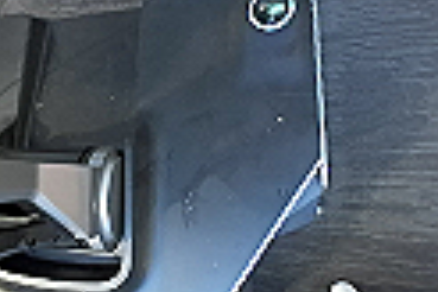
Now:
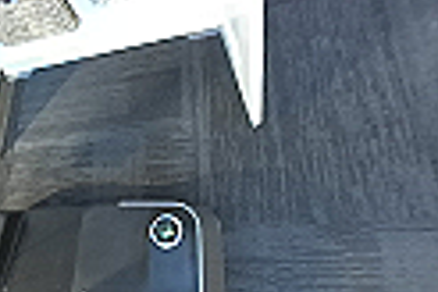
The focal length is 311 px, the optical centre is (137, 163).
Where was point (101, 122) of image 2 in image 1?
out of view
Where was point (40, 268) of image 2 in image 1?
[85, 80]
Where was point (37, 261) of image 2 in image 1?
[79, 73]
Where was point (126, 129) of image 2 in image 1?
out of view
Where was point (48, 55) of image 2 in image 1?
out of view
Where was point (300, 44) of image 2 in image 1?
out of view
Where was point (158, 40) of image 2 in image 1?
out of view
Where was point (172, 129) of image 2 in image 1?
out of view
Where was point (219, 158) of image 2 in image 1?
out of view
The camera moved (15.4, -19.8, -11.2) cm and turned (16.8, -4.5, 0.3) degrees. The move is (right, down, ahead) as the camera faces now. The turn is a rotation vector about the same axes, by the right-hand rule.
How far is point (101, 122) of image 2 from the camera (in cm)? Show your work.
In image 1: out of view, so can't triangulate
Depth ≈ 101.6 cm
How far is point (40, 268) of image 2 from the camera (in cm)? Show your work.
In image 1: (85, 80)
Lens distortion: small
Without the rotation = (85, 80) rotated by (-16.8, 4.5, -0.3) degrees = (111, 174)
Parallax in y = 174 − 268 = -94 px
Pixels from centre = 174 − 163 = 11 px
Depth = (focal length × move down − pixels from centre × move ahead) ÷ parallax = (311 × (-19.8) − 11 × (-11.2)) ÷ (-94) = (-6157.8 − (-123.2)) ÷ (-94) = -6034.6 ÷ (-94) = 64.2 cm
